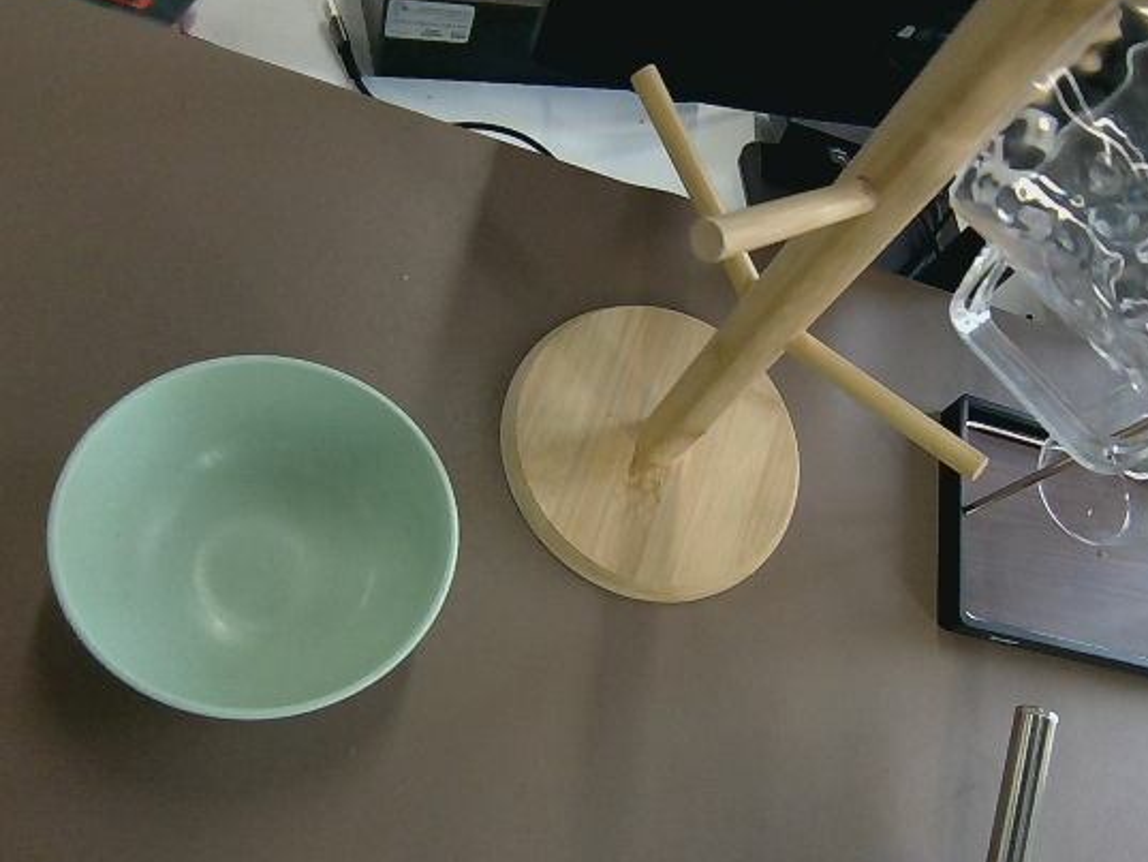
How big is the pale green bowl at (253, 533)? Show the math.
Physical size ≈ 13.3 cm
Opposite edges: (253, 356), (253, 717)
Size in pixels = 717 - 356 = 361 px
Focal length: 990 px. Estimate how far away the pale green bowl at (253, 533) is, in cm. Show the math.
Depth = focal length × physical size / size in pixels = 990 × 13.3 / 361 = 36.5 cm
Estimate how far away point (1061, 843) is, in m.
0.490
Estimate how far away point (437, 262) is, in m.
0.476
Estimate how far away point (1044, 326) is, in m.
0.612
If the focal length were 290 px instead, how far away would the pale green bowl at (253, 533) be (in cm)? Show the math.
Depth = focal length × physical size / size in pixels = 290 × 13.3 / 361 = 10.7 cm
